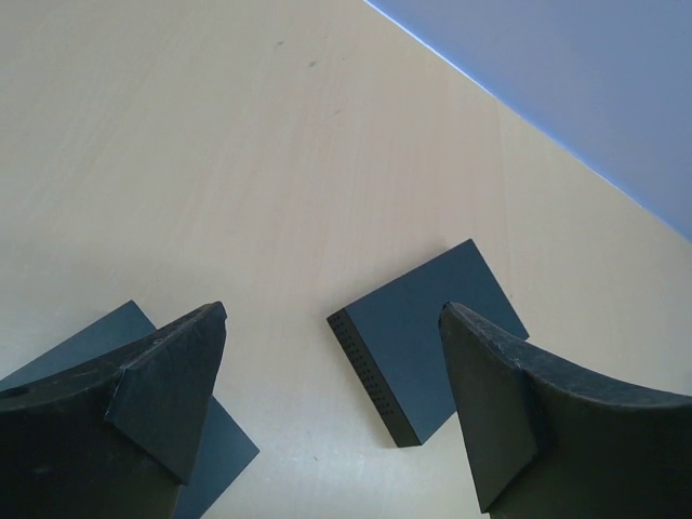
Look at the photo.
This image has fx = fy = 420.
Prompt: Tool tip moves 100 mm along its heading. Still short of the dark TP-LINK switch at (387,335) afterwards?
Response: no

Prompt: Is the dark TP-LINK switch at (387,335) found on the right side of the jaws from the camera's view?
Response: yes

